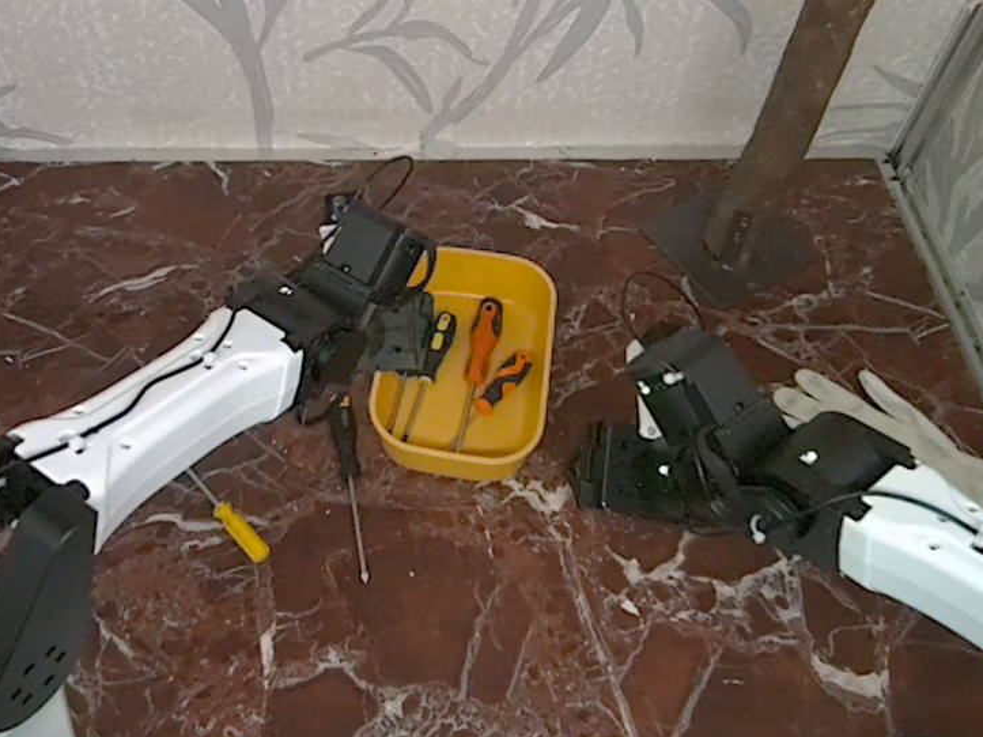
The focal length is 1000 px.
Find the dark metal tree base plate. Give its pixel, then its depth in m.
(791, 263), 1.126 m
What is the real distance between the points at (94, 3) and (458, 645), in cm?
76.0
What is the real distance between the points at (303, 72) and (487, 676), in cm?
68.2
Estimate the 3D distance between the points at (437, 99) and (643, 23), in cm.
25.6
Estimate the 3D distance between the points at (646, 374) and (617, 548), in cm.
33.5
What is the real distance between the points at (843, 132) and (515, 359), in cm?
55.5
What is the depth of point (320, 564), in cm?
90.5
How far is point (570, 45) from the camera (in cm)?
115.8
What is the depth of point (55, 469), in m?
0.48
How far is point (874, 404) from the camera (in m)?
1.00
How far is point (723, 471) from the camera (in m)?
0.61
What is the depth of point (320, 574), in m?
0.90
